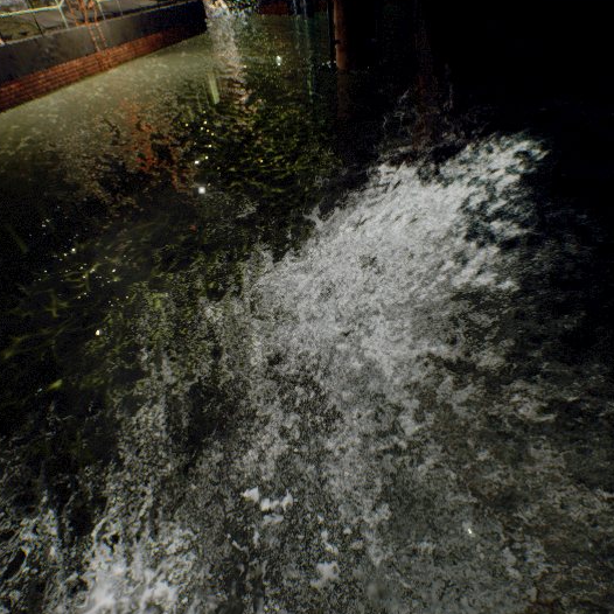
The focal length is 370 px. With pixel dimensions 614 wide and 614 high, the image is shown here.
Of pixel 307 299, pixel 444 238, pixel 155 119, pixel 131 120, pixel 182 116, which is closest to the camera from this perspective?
pixel 444 238

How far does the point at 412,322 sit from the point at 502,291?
179 inches

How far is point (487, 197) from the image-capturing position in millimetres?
1684

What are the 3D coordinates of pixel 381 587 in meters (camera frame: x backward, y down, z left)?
(-4.37, 3.11, -0.84)

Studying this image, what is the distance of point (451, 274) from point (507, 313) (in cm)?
29

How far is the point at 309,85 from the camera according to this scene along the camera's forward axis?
20.0 m

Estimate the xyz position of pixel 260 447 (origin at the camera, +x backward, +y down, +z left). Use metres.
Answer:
(-6.33, 2.27, 0.74)

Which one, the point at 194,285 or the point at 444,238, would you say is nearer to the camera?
the point at 444,238

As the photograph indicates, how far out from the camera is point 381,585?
14.4 feet

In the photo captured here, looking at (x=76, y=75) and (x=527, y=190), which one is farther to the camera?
(x=76, y=75)

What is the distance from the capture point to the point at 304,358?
748 centimetres

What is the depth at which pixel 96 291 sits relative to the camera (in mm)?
9797

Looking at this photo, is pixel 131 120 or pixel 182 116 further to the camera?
pixel 182 116

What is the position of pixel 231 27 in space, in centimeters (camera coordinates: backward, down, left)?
(-2137, -1678, 447)

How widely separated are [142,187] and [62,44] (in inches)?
174

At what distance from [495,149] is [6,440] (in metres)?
8.86

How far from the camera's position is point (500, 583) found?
1786 millimetres

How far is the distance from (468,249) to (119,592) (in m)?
6.49

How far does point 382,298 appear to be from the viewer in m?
7.83

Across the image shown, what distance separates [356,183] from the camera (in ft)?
34.9

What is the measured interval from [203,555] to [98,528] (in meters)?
1.84

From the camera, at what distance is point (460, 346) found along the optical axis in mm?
1778

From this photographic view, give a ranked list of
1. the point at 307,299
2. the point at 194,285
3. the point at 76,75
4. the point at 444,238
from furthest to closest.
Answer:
the point at 76,75
the point at 194,285
the point at 307,299
the point at 444,238
